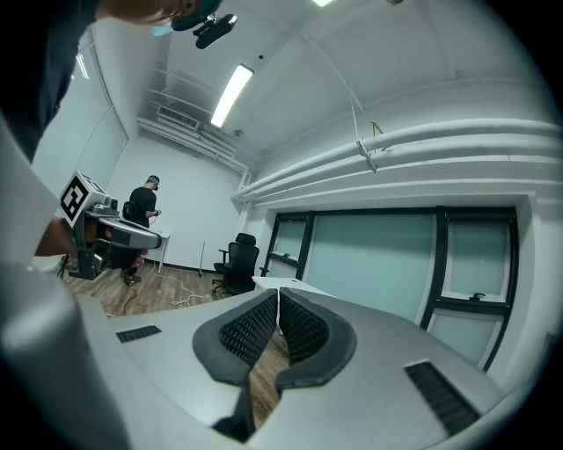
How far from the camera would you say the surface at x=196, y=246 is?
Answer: Close to 9.1 feet.
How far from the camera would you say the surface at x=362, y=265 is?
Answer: Close to 4.7 feet.
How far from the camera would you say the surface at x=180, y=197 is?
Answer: Close to 8.4 feet.
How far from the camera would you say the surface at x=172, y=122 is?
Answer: Close to 6.1 feet.
